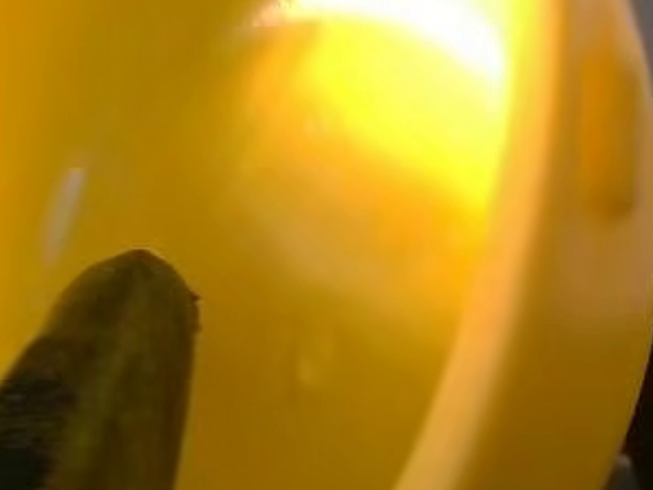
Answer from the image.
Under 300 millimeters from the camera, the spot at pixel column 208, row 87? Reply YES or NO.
YES
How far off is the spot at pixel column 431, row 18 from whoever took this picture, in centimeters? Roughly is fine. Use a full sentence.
From the viewpoint of this photo, the spot at pixel column 431, row 18 is 13 centimeters away.
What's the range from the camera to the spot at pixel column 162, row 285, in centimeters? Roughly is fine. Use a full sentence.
The spot at pixel column 162, row 285 is at a depth of 9 centimeters.
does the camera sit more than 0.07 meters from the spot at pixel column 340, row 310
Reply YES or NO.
YES
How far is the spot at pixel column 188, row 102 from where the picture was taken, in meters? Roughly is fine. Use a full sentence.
The spot at pixel column 188, row 102 sits 0.15 meters from the camera.
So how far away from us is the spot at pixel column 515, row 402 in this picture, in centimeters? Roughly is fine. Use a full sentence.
Along the camera's viewing axis, the spot at pixel column 515, row 402 is 6 centimeters out.
